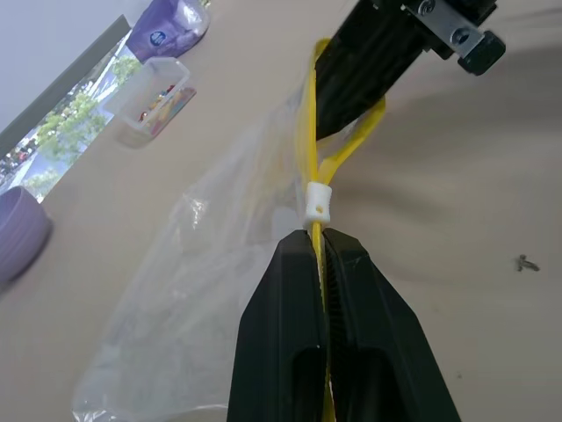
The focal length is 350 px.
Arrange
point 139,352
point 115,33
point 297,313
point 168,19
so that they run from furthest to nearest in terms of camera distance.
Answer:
point 115,33
point 168,19
point 139,352
point 297,313

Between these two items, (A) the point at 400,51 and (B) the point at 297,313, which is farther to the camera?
(A) the point at 400,51

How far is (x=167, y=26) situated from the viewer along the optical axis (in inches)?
18.87

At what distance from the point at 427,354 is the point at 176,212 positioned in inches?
7.95

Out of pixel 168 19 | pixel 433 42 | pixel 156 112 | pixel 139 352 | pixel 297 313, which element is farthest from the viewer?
pixel 168 19

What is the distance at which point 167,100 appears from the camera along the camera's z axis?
38.1 cm

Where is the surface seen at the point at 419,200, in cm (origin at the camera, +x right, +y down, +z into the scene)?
(6.2, -0.7, 15.6)

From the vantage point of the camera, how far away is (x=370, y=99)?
0.536 ft

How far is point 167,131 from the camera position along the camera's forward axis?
37.3 centimetres

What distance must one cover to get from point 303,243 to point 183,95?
0.36 metres

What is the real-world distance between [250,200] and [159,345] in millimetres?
88

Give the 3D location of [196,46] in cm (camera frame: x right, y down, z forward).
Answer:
(-11.8, -24.0, 48.8)

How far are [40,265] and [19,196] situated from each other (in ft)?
0.25

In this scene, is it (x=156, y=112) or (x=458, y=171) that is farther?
(x=156, y=112)

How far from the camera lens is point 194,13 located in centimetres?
49.0

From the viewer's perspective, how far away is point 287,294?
0.07m

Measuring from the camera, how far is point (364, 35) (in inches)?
5.67

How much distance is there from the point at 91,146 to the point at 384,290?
515 mm

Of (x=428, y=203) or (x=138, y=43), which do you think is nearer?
(x=428, y=203)

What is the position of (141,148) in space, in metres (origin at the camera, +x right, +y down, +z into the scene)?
(-0.152, -0.075, 0.383)

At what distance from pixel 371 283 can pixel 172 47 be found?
1.693 ft

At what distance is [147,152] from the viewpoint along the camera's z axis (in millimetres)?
367

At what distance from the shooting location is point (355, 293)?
69mm
